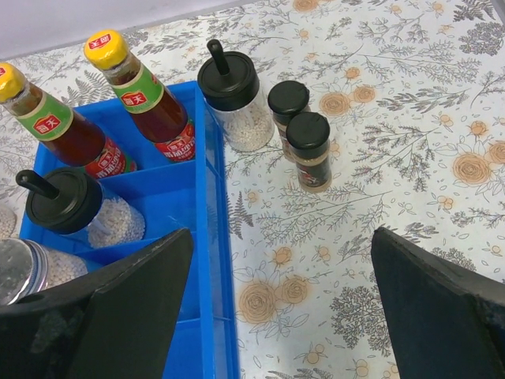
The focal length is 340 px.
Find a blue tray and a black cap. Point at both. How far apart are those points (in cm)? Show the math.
Blue tray: at (174, 191), depth ≈ 42.5 cm
Black cap: at (228, 82), depth ≈ 34.5 cm
Gap in the image plane ≈ 13.5 cm
Depth gap = 42.5 − 34.5 = 8.0 cm
Straight-line distance = √(gap in the image plane² + depth gap²) = √(13.5² + 8.0²) = 15.7 cm
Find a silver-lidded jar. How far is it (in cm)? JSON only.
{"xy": [16, 268], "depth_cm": 24.5}
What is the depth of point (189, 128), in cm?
36.7
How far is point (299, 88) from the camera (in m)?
0.335
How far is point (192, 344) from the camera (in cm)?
35.0
